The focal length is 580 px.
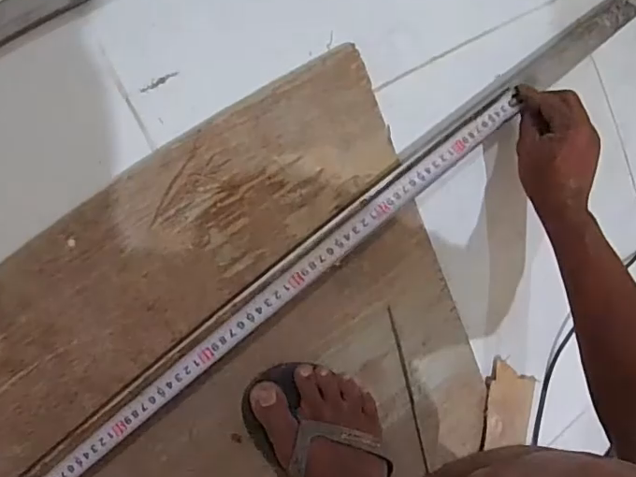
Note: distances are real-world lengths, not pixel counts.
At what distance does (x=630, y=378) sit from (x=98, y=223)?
43.6 centimetres

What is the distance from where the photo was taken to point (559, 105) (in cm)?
50.7

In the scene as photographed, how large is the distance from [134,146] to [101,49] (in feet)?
0.289

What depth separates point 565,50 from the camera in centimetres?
59.9

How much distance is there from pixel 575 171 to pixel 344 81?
0.743 ft

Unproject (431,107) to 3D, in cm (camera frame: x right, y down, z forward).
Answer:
(11.2, -13.0, 55.4)

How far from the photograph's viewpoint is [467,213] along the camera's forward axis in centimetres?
57.8

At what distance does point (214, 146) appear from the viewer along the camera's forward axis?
472mm

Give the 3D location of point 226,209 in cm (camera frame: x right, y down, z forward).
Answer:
(-7.8, -2.5, 48.6)

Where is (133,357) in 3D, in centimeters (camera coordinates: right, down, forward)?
(-15.8, 10.0, 46.7)

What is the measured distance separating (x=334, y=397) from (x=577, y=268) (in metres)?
0.248

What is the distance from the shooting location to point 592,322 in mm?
441

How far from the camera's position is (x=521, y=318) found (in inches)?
24.70

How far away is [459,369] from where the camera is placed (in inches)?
23.45

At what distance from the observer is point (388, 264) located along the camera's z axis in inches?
21.51

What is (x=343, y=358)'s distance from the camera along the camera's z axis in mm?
540
